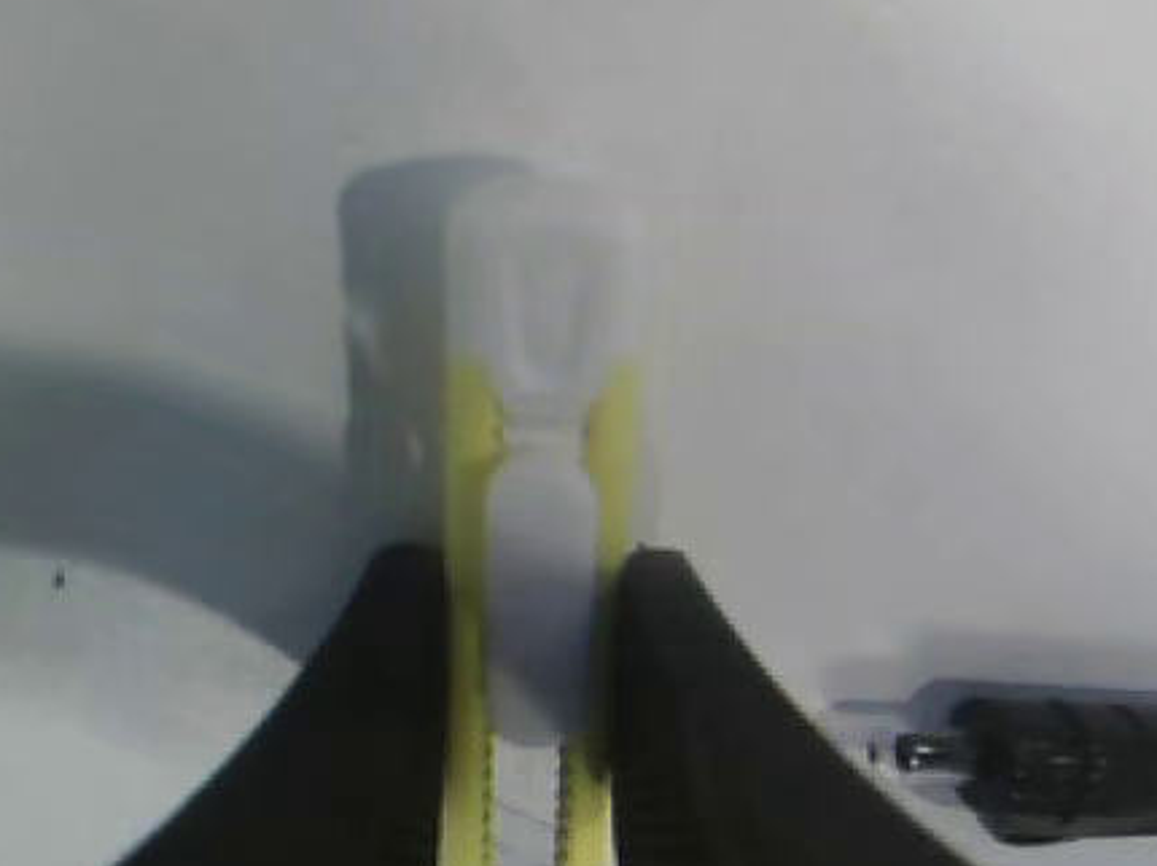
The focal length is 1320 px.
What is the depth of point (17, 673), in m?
0.113
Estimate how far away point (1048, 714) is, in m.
0.136
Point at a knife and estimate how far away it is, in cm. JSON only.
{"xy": [517, 399], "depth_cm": 11.1}
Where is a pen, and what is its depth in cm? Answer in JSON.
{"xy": [1150, 762], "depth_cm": 13.7}
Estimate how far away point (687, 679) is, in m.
0.093
